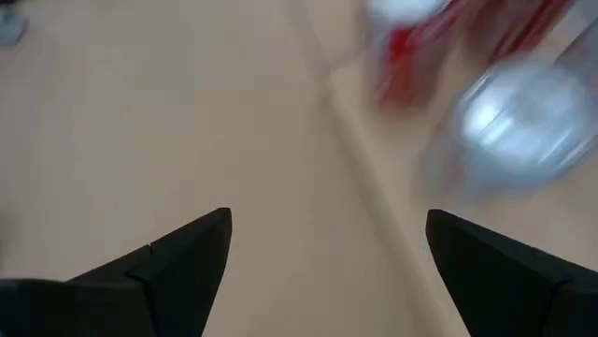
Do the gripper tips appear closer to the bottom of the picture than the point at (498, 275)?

No.

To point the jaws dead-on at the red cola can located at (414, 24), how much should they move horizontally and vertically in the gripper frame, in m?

Correction is 0.052 meters to the right and 0.072 meters up.

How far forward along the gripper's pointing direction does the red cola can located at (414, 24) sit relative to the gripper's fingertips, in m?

The red cola can located at (414, 24): 0.089 meters.

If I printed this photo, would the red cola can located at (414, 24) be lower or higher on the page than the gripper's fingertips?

In the photo, the red cola can located at (414, 24) appears higher than the gripper's fingertips.

